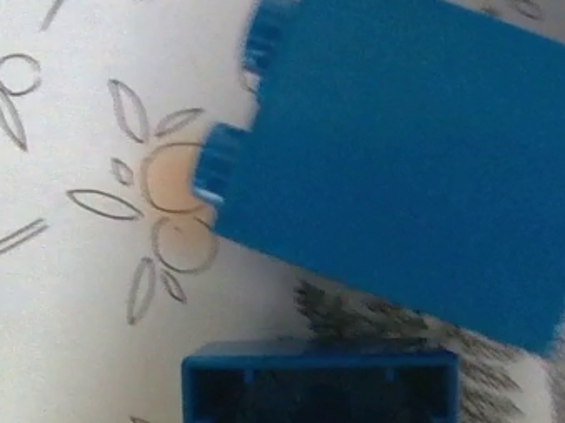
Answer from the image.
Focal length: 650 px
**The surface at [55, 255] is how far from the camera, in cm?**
10.0 cm

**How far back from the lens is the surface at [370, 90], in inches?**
2.7 in

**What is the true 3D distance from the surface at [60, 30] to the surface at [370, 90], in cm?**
5.8 cm

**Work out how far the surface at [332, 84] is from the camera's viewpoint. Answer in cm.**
6.9 cm

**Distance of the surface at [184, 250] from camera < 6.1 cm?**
nope

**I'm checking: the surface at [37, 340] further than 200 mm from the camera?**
nope

